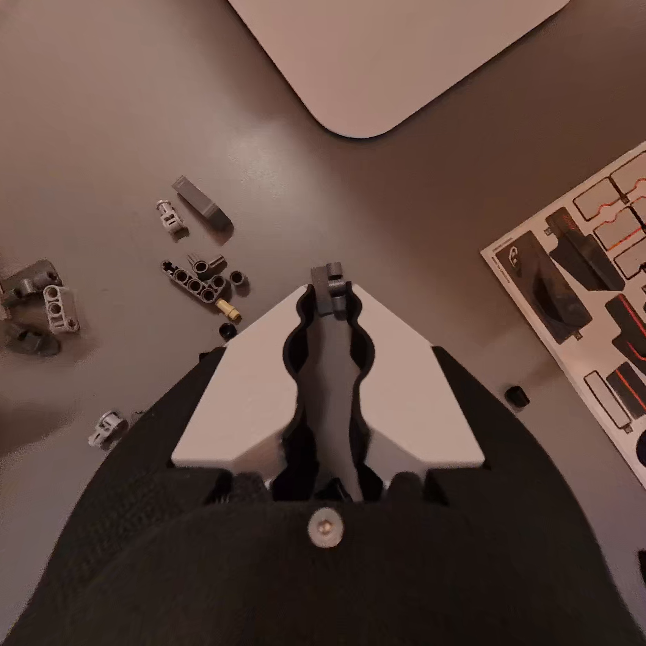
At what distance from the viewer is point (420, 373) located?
0.277 feet

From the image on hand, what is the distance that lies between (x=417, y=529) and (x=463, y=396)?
0.124ft

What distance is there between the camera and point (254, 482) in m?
0.060

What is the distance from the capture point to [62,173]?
0.516ft

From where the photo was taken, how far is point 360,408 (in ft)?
0.245

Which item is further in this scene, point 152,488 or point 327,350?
point 327,350

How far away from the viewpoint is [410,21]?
0.154 m

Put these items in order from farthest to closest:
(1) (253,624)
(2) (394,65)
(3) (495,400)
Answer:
(2) (394,65)
(3) (495,400)
(1) (253,624)

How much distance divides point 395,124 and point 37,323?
0.207 meters

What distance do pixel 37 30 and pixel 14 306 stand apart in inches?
5.62

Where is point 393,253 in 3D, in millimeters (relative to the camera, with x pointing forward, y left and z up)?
(156, -37, 35)

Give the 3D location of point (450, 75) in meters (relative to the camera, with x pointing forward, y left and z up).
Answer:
(0.153, -0.067, 0.128)

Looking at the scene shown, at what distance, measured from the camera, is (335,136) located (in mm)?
157

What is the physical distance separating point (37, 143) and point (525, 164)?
25.2 cm

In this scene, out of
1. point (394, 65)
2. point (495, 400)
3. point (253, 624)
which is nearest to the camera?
point (253, 624)

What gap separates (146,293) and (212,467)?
12.2 cm

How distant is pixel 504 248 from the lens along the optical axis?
155 millimetres

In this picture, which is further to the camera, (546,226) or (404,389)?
(546,226)

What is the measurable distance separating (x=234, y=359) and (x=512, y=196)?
0.160 metres

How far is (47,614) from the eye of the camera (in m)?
0.045

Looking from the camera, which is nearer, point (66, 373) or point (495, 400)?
point (495, 400)

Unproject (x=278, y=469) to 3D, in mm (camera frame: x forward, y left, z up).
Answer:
(75, 10, -36)

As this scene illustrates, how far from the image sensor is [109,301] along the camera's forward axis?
15.6cm
